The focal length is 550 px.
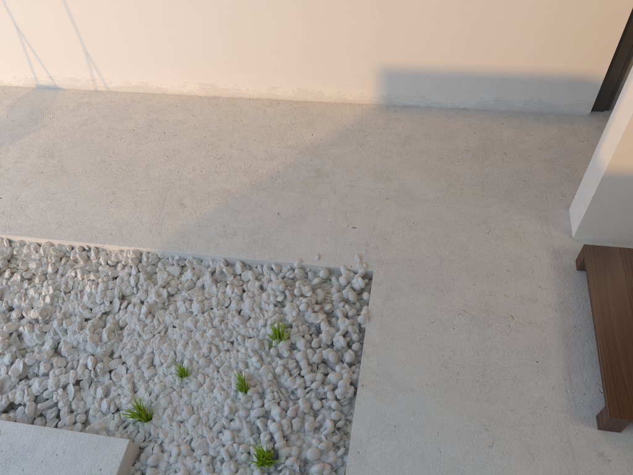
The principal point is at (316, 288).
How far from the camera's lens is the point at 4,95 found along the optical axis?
3081mm

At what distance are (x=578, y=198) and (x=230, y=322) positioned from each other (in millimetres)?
1474

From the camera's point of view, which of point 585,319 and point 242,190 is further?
point 242,190

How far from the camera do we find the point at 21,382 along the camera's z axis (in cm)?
202

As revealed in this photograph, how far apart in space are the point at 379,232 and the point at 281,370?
760 mm

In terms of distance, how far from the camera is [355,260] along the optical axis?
223 centimetres

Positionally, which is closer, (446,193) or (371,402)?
(371,402)

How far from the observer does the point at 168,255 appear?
7.69 feet

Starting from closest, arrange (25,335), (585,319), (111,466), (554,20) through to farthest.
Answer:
1. (111,466)
2. (585,319)
3. (25,335)
4. (554,20)

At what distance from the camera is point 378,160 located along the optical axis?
2.57m

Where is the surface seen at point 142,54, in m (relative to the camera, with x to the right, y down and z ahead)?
(-0.90, -1.21, 2.82)

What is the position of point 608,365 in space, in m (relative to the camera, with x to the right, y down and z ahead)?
(0.95, 0.25, 1.78)

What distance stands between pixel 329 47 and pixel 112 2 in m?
1.06

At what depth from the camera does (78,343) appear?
6.90 feet

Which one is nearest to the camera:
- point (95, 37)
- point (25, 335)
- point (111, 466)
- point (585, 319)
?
point (111, 466)

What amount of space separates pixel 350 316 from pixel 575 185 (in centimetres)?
119

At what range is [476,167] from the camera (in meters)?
2.50

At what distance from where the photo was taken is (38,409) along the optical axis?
6.38ft

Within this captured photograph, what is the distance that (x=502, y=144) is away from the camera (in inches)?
102

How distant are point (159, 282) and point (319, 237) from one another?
689mm

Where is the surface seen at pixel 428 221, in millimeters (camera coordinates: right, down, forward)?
(475, -287, 2326)

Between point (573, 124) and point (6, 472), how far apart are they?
9.09 ft
